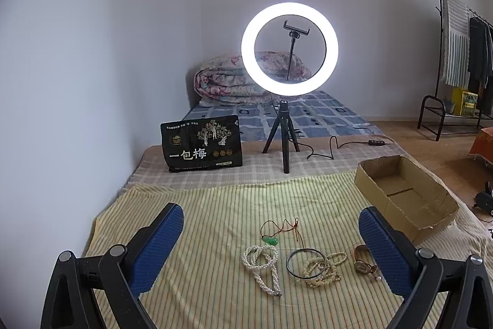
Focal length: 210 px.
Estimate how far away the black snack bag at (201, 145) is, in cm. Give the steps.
Real size ≈ 14.8 cm
Endpoints: (198, 119), (204, 170)
Apparent size = sqrt((204 - 198)^2 + (170 - 119)^2) = 51 px
Distance from the camera = focal length * real size / apparent size = 210 * 14.8 / 51 = 60.9 cm
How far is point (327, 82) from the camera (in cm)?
180.4
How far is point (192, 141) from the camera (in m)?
0.59
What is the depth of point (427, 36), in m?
1.57
